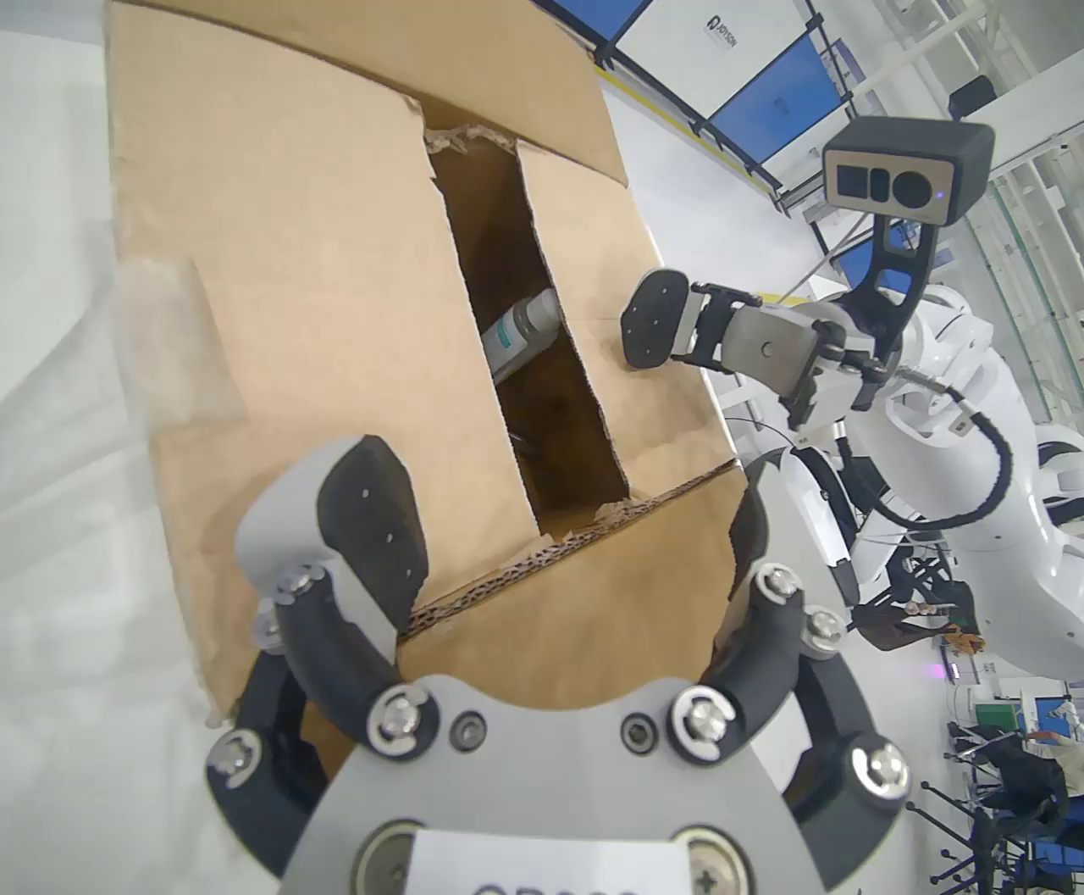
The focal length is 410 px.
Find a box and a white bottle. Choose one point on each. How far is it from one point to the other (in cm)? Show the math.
Box: at (348, 225), depth ~ 15.5 cm
White bottle: at (528, 327), depth ~ 28.5 cm
Offset across the image ~ 6.4 cm
Depth offset = 28.5 - 15.5 = 13.0 cm
Total distance = sqrt(offset across the image**2 + depth offset**2) = sqrt(6.4**2 + 13.0**2) = 14.5 cm
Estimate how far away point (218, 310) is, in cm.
12.0
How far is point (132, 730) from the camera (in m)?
0.178
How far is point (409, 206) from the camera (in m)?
0.175
